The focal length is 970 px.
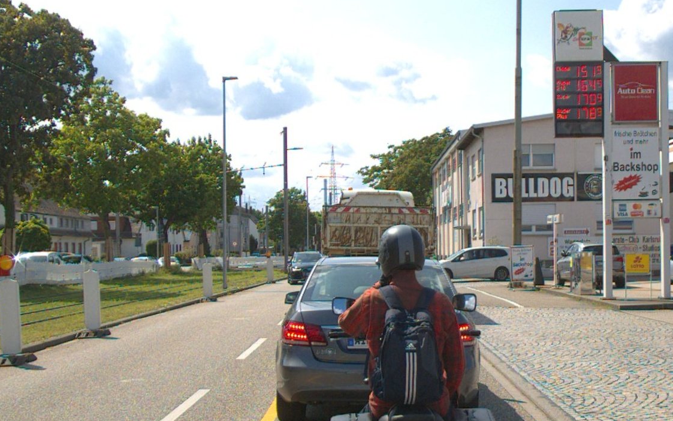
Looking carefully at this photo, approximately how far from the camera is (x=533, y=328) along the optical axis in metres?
18.2

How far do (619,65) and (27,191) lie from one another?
31.2m

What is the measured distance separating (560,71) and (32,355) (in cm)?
1597

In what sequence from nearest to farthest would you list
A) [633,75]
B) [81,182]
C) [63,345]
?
[63,345] → [633,75] → [81,182]

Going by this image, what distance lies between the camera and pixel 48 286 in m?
43.6

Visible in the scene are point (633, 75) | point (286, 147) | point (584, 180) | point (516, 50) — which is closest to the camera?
point (633, 75)

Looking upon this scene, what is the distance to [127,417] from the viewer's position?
9206mm

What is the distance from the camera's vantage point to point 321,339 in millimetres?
7969

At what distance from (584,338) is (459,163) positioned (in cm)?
4810

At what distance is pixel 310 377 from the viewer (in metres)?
7.83

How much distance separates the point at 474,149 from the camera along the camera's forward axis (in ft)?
178

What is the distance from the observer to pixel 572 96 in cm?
2535

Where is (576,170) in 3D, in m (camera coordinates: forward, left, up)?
(49.29, -12.38, 1.96)

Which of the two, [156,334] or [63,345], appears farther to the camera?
[156,334]

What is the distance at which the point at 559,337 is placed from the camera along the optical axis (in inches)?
638

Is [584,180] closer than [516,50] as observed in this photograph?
No

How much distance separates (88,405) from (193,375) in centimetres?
218

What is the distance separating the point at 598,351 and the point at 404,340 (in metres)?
10.1

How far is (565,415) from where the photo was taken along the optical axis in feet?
29.3

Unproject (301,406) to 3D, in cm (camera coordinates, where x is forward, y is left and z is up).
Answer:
(830, 30, -160)

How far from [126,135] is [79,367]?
150 feet

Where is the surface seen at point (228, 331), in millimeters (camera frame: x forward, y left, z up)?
(18564, 2062, -2209)
